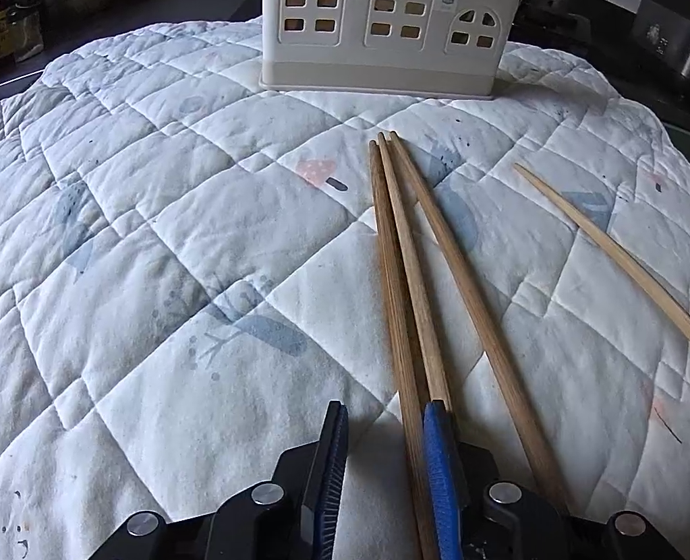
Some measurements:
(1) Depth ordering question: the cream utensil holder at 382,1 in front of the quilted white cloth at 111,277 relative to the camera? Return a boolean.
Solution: false
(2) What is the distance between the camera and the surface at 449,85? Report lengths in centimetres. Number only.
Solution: 30.7
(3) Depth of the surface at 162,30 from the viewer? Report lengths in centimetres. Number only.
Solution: 43.2
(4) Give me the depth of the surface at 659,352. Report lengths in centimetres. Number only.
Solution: 15.7
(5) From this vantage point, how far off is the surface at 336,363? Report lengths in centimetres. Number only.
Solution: 14.6
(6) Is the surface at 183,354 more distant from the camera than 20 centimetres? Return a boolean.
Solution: false
